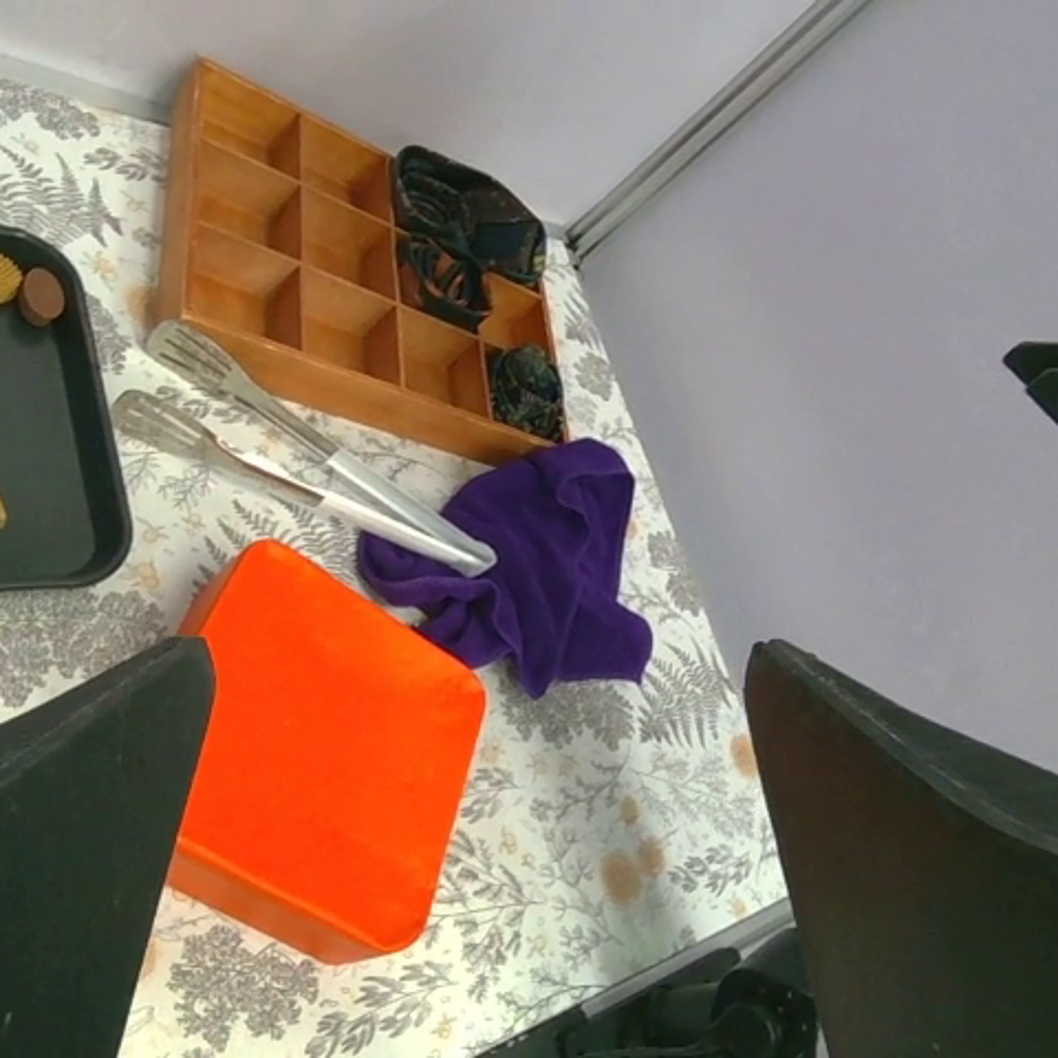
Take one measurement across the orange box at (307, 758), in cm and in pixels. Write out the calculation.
Physical size ~ 19.3 cm
Opposite edges: (260, 928), (353, 592)
Size in pixels = sqrt((353 - 260)**2 + (928 - 592)**2) = 349 px
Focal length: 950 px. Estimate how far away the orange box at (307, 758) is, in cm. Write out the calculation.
Depth = focal length * physical size / size in pixels = 950 * 19.3 / 349 = 52.5 cm
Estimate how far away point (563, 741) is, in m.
0.73
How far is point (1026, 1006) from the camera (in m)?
0.07
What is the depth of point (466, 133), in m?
0.90
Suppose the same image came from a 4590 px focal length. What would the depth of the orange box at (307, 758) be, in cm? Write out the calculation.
Depth = focal length * physical size / size in pixels = 4590 * 19.3 / 349 = 253.8 cm
